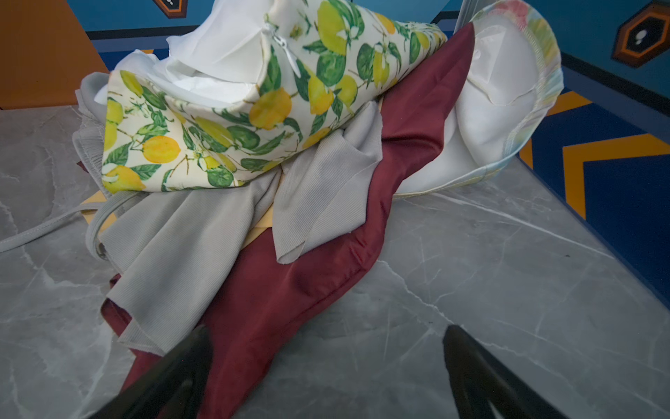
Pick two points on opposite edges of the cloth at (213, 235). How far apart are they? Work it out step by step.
True size ≈ 20.2 cm
Endpoints: (114, 301), (381, 126)
Apparent size = √((381 − 114)² + (301 − 126)²) = 319 px
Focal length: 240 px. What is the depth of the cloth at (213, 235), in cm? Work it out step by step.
Distance = focal length × true size / apparent size = 240 × 20.2 / 319 = 15.2 cm
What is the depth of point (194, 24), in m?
0.352
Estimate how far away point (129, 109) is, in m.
0.174
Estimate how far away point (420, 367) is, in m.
0.140
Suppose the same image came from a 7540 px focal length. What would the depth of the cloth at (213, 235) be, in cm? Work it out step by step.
Distance = focal length × true size / apparent size = 7540 × 20.2 / 319 = 477.5 cm
